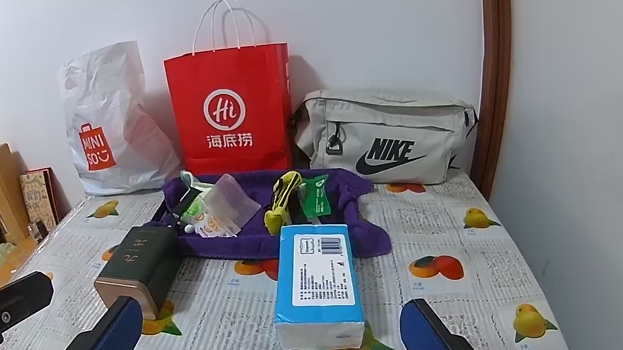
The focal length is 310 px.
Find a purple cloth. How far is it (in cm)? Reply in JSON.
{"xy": [244, 249], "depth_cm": 43.8}
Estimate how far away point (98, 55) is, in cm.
47.5
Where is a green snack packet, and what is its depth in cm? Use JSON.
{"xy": [314, 201], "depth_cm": 47.5}
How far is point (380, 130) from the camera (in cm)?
55.5
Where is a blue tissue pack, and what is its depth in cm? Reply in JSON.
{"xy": [317, 313], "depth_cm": 29.4}
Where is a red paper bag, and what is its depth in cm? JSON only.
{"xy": [229, 95], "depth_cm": 56.8}
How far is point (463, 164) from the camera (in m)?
0.712
